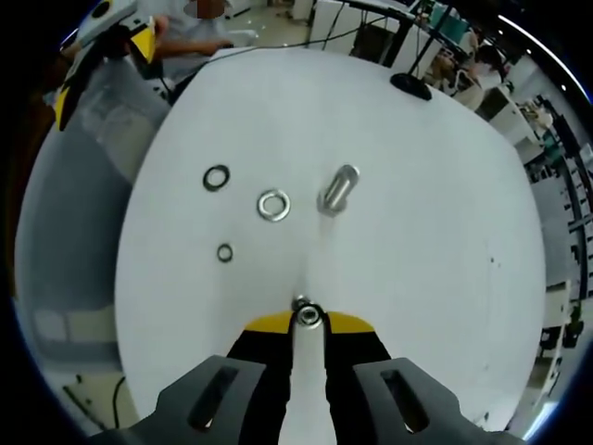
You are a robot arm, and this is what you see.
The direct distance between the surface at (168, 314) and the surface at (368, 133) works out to 0.344 m.
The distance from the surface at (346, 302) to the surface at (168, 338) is 0.200 m.
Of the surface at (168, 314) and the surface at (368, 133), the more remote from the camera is the surface at (368, 133).
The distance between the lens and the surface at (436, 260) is 0.211 m.
